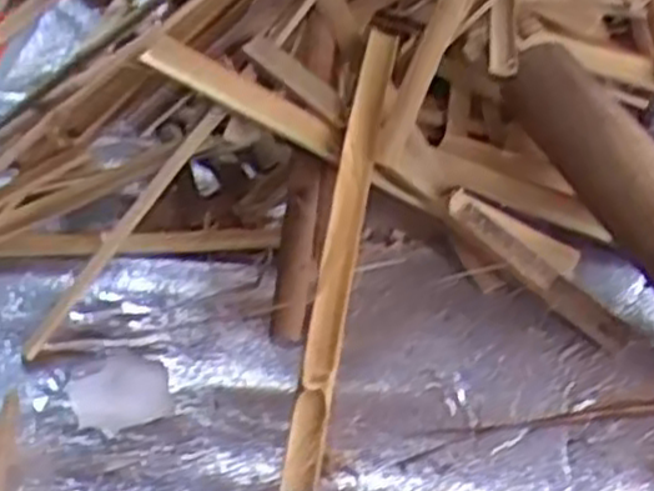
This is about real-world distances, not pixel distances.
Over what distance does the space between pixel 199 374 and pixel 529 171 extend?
0.44m

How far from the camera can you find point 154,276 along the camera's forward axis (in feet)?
3.33

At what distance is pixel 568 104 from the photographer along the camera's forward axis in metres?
1.03

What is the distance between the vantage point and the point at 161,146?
3.734 feet

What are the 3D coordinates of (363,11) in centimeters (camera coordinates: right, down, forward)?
(4.4, -28.0, 110.8)

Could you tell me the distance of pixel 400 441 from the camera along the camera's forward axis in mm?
854

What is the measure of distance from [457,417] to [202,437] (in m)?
0.24

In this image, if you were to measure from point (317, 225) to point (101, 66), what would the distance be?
0.40m

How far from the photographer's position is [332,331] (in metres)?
0.87

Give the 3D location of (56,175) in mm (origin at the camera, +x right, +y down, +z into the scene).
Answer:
(-322, -83, 1097)

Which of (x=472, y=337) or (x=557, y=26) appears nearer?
(x=472, y=337)

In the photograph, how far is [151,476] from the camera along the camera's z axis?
839 millimetres

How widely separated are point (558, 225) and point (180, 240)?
421 millimetres

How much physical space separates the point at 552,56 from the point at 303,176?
0.31 meters

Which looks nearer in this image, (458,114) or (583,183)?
(583,183)

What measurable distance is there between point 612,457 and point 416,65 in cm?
43.9

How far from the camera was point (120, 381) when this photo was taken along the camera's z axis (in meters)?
0.91

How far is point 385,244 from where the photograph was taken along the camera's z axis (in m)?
1.04

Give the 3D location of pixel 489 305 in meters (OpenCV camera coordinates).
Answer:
(0.173, 0.064, 0.969)

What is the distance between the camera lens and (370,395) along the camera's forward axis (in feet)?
2.90

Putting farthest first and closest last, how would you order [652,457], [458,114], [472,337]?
[458,114] > [472,337] > [652,457]

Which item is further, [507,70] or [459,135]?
[459,135]

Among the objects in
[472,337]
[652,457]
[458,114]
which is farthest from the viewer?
[458,114]
